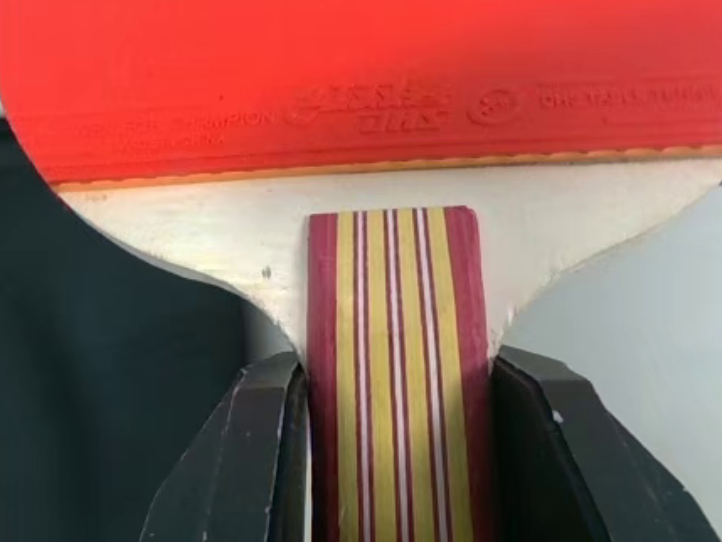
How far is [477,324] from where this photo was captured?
0.302ft

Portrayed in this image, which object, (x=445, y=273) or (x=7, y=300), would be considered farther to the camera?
(x=7, y=300)

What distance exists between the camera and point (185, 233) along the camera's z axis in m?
0.104

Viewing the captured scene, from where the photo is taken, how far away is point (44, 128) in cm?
10.7

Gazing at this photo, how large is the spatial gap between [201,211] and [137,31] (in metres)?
0.032

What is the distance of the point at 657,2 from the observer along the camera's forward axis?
0.107m

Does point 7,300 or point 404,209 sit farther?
point 7,300

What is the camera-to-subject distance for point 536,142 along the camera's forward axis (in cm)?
10.5

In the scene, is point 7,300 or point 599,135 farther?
point 7,300

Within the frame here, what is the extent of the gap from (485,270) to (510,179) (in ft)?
0.051

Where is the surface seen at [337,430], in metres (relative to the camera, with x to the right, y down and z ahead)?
(-0.003, 0.021, 0.085)

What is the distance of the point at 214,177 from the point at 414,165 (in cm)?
3.2

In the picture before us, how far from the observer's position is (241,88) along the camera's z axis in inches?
4.22

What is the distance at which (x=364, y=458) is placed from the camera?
3.26 inches

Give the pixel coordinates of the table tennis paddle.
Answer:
(403, 32)

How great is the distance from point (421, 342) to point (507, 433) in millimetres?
16

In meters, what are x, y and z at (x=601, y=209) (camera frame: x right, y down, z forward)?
(0.036, -0.009, 0.103)

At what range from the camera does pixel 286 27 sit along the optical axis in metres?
0.107
